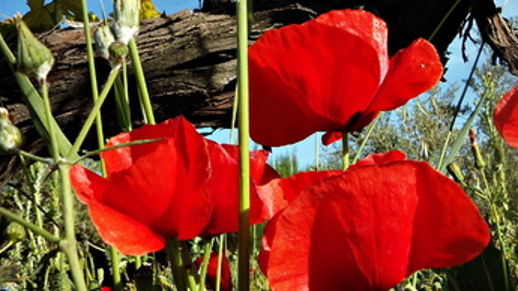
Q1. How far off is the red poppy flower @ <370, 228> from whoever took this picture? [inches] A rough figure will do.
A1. 10

